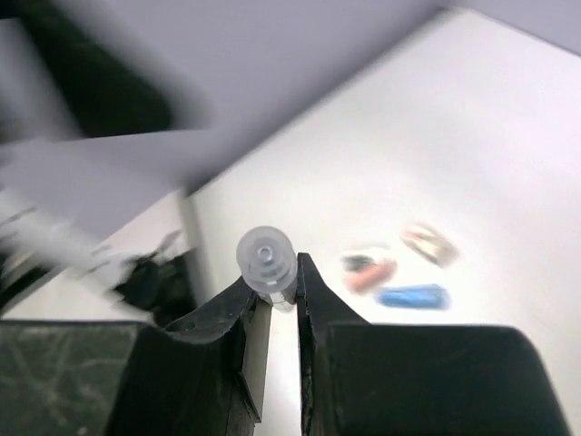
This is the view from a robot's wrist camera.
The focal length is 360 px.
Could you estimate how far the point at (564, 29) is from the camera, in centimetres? 50.9 centimetres
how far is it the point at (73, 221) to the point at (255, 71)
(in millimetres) 509 millimetres
